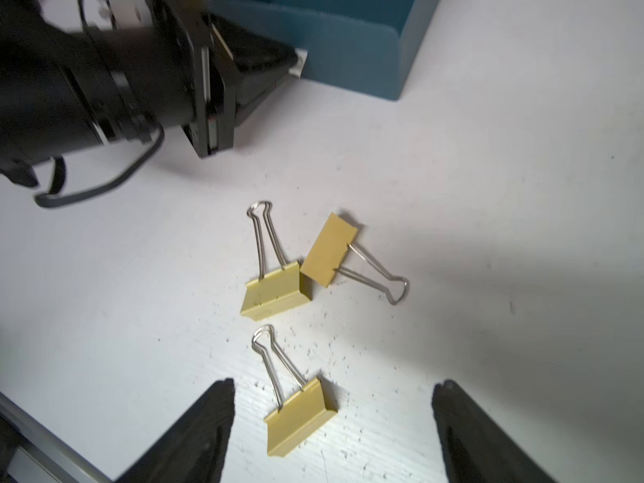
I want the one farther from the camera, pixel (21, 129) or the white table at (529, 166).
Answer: The white table at (529, 166)
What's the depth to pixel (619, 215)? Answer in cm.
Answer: About 17.9 cm
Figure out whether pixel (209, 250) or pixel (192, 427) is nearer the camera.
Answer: Pixel (192, 427)
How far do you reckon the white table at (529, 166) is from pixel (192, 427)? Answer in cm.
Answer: About 25.2 cm
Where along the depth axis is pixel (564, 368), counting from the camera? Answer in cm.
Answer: About 16.9 cm
